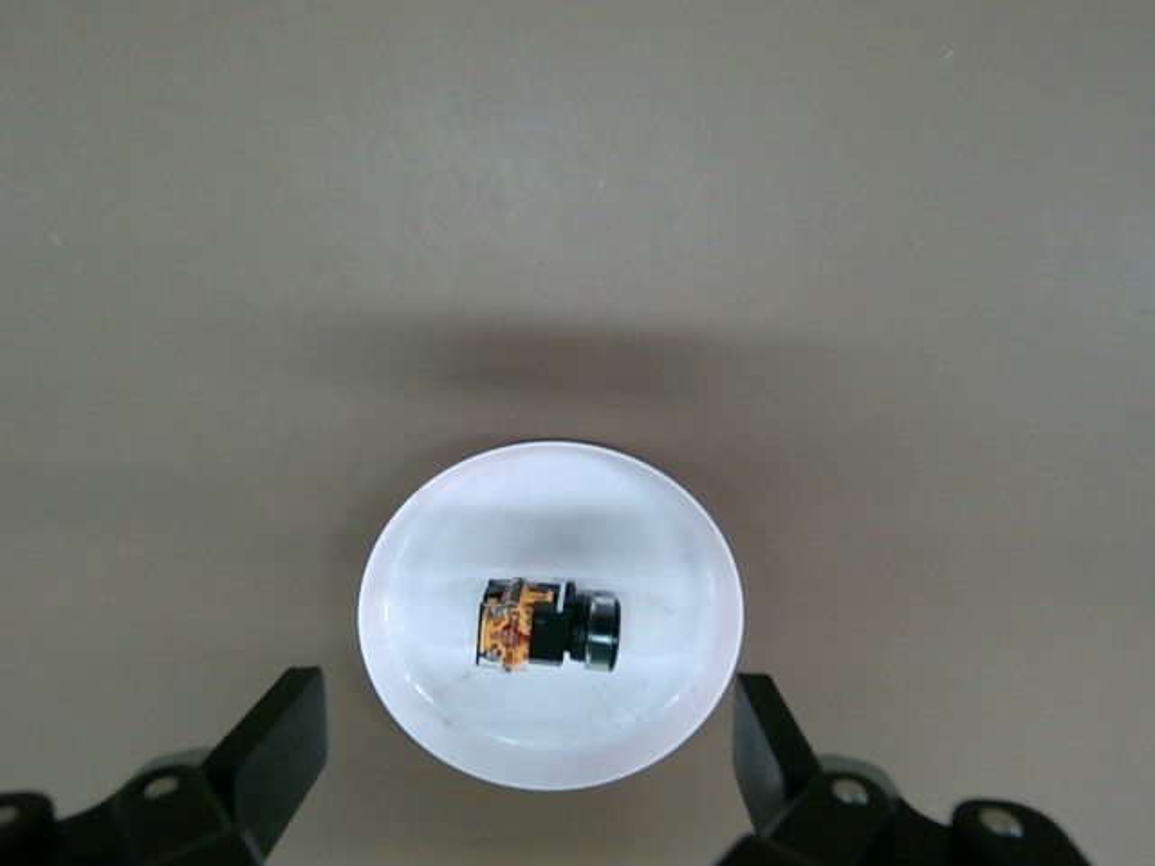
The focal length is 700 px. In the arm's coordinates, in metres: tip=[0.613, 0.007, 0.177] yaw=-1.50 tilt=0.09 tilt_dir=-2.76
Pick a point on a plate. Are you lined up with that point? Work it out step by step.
Plate: at (554, 513)
Where the gripper would land: (545, 485)
Gap right in the picture: about 0.005 m
Gap up in the picture: about -0.014 m
Picture right, in the arm's axes = (cos(yaw), sin(yaw)) = (cos(-1.50), sin(-1.50)) = (0.071, -0.997)
Picture up, in the arm's axes = (-sin(yaw), cos(yaw)) = (0.997, 0.071)
Move = gap right * picture right + gap up * picture up = 0.005 * (0.071, -0.997) + (-0.014) * (0.997, 0.071) = (-0.014, -0.006) m
New position = tip + move = (0.613, 0.007) + (-0.014, -0.006) = (0.599, 0.001) m
Distance to move = sqrt((-0.014)^2 + (-0.006)^2) = 0.015 m
Lined up (within 0.02 m)? 0.015 < 0.02, so yes
